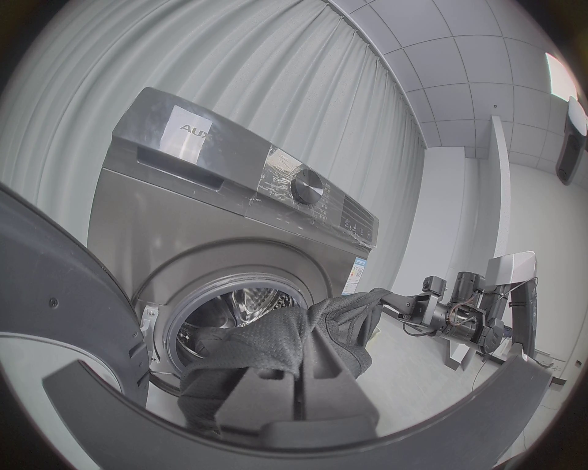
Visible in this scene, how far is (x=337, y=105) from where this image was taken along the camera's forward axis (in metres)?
0.943

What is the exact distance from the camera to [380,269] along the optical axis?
1.730 meters

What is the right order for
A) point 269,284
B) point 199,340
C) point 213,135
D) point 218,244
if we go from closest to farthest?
point 213,135 → point 218,244 → point 269,284 → point 199,340

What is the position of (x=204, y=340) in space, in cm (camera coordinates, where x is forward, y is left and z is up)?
(38.2, 26.6, -31.7)

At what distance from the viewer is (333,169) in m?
1.016

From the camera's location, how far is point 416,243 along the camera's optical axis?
2.009m

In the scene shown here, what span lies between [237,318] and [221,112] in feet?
3.048

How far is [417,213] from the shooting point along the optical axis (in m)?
2.087

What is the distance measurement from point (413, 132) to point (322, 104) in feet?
6.516

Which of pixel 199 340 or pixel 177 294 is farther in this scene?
pixel 199 340

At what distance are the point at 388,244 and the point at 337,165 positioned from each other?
120.3 cm

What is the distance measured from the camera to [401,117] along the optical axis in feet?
4.967

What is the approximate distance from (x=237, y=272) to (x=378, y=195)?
4.976 ft

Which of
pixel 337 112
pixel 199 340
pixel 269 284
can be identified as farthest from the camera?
pixel 337 112

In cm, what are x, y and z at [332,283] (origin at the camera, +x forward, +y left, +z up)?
(37.0, -9.3, -11.9)

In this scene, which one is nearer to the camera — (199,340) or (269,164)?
(269,164)

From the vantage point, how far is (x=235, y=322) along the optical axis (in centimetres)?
58.0

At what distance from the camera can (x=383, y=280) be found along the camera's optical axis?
6.097ft

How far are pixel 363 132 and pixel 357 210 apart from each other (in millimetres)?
1182

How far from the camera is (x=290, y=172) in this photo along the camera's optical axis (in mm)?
251

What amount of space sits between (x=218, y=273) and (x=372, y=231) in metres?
0.389

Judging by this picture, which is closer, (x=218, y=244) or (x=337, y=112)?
(x=218, y=244)

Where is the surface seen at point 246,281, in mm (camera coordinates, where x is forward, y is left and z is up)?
(253, 79, -79)
